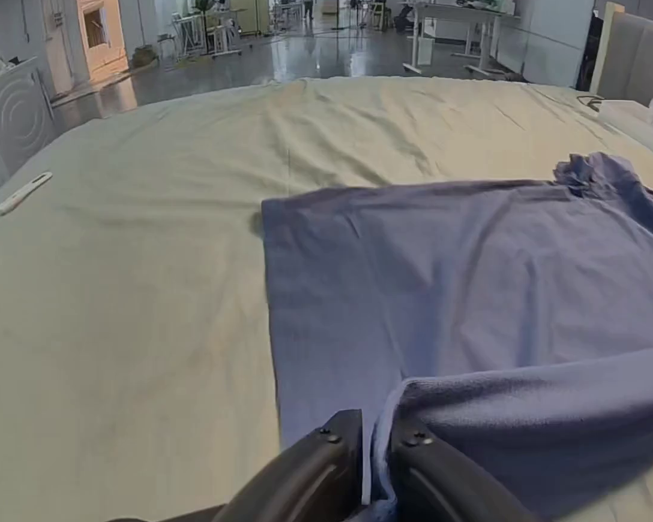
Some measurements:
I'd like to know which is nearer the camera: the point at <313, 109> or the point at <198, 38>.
point at <313, 109>
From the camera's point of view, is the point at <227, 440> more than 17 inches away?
Nope.
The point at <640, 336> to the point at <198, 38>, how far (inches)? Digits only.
269.8
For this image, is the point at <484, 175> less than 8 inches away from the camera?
Nope.
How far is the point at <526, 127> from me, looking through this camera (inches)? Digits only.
23.1
